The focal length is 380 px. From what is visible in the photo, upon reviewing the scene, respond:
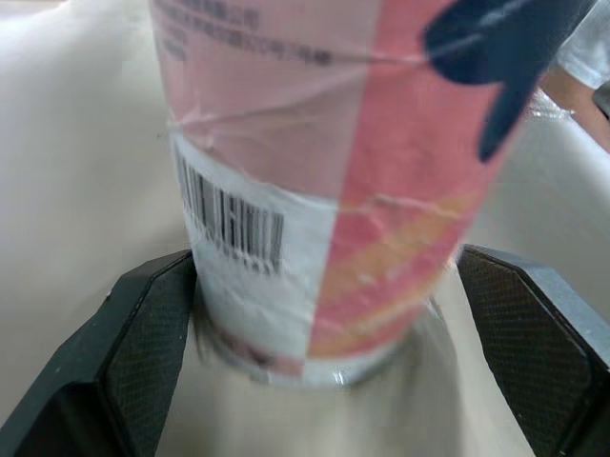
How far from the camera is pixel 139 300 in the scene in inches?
2.65

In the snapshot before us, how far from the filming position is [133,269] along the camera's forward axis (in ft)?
0.253

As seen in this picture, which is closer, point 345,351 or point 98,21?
point 345,351

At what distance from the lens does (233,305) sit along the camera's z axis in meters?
0.067

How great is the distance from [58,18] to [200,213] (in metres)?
0.213

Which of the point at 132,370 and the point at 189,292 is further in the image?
the point at 189,292

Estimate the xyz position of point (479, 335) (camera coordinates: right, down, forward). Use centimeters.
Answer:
(4.2, 2.6, 9.0)

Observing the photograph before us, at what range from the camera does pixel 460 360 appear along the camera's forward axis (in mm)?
87

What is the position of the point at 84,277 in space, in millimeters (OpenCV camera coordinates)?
(-54, 12, 90)

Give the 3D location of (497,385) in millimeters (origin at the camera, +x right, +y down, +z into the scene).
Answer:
(43, 35, 83)

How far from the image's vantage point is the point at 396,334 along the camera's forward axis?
0.266 feet

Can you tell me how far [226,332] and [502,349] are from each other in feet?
0.182

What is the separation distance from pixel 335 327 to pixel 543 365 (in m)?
0.036

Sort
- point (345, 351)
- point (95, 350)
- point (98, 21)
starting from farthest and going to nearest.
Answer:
point (98, 21) → point (345, 351) → point (95, 350)

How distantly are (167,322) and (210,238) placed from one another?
2.3 cm

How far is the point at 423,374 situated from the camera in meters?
0.085

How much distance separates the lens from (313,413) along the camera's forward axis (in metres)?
0.087

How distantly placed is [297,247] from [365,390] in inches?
1.85

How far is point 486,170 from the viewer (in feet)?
0.187

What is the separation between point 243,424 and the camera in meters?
0.077

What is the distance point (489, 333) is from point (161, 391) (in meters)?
0.067

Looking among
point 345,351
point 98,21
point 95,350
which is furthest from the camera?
point 98,21
